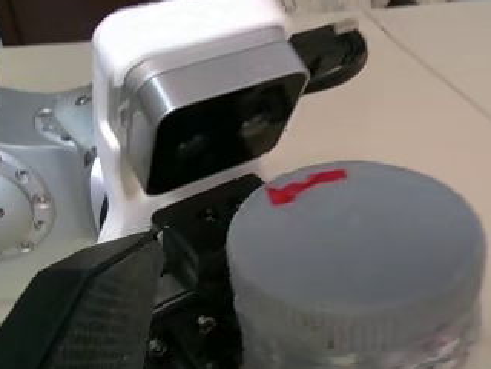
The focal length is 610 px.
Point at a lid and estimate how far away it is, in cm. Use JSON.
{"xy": [355, 236], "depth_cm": 11.1}
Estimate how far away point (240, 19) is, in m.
0.139
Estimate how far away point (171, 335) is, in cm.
14.7
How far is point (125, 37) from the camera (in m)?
0.131
